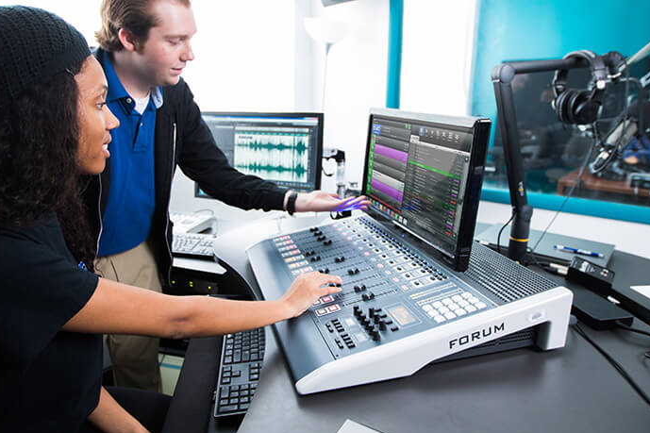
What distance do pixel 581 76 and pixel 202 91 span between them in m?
2.76

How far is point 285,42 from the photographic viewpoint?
8.76ft

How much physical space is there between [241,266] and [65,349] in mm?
543

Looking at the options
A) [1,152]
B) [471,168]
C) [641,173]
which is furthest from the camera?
[641,173]

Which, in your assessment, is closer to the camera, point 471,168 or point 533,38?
point 471,168

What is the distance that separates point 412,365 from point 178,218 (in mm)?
1623

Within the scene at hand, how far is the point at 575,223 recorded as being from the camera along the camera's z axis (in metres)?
2.38

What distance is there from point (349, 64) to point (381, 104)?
1.10 ft

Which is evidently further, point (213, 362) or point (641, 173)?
point (641, 173)

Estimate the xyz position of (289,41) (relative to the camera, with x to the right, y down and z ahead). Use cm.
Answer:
(-23, -113, 266)

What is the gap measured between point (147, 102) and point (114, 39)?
0.70ft

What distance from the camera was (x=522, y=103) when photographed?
3.15 metres

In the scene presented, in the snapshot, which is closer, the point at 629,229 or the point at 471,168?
the point at 471,168

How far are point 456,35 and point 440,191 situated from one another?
2232mm

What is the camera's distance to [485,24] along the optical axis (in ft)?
9.41

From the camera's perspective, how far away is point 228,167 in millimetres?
1625

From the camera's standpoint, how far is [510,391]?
2.40 ft

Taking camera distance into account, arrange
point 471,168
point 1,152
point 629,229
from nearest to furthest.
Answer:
point 1,152 < point 471,168 < point 629,229

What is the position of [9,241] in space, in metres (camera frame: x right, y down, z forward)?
(-0.48, 0.04, 0.62)

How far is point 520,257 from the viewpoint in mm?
1247

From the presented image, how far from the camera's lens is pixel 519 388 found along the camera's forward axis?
74cm

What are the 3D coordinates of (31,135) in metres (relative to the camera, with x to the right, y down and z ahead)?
(-0.47, -0.13, 0.66)

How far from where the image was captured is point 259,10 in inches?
103
